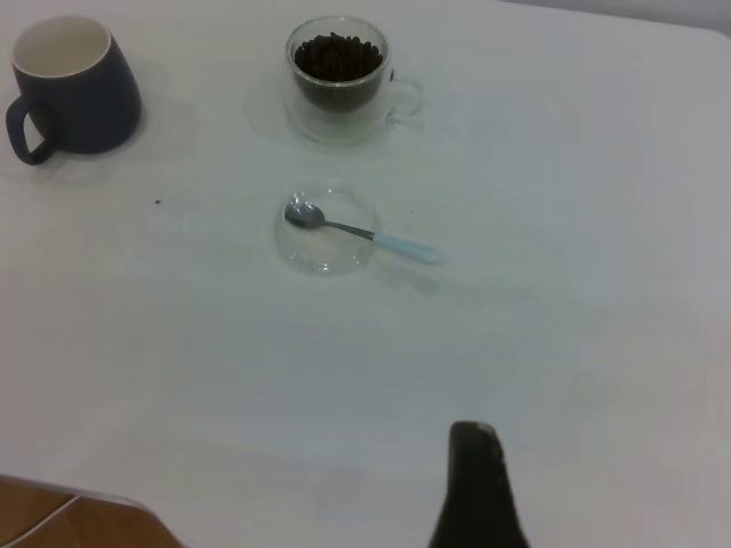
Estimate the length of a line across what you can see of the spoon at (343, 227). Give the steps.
Real size ≈ 13.6 cm
Endpoints: (285, 208), (441, 260)
Apparent size = √((441 − 285)² + (260 − 208)²) = 164 px
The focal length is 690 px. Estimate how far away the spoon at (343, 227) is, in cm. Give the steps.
Distance from the camera = focal length × real size / apparent size = 690 × 13.6 / 164 = 57.2 cm
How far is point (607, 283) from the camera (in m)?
0.55
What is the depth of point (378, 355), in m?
0.51
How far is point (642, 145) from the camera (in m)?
0.63
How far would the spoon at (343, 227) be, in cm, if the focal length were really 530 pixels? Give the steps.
Distance from the camera = focal length × real size / apparent size = 530 × 13.6 / 164 = 44.0 cm
